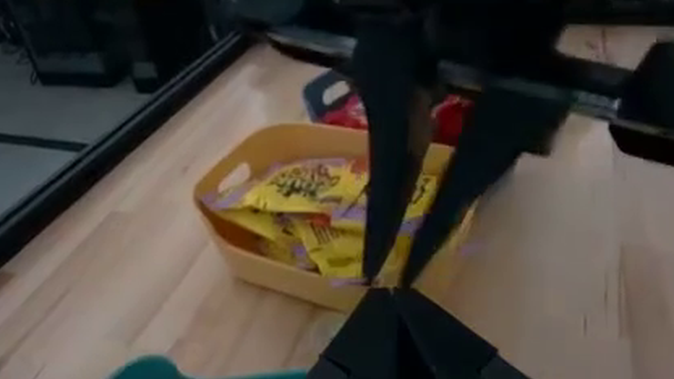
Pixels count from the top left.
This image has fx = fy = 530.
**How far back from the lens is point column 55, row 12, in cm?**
251.7 centimeters

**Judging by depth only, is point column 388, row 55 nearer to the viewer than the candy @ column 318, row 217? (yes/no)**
yes

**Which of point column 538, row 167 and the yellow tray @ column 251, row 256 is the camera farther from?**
point column 538, row 167

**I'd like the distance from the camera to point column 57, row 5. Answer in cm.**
249.7 centimeters

